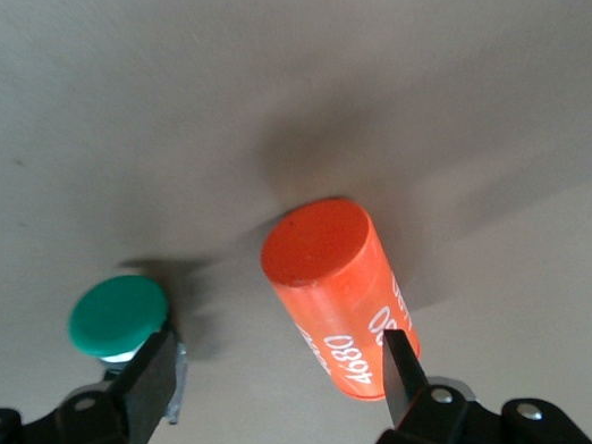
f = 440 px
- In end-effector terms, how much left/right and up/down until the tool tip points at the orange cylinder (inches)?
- 0.8 inches to the right and 0.8 inches up
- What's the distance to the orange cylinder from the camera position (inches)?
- 6.2 inches
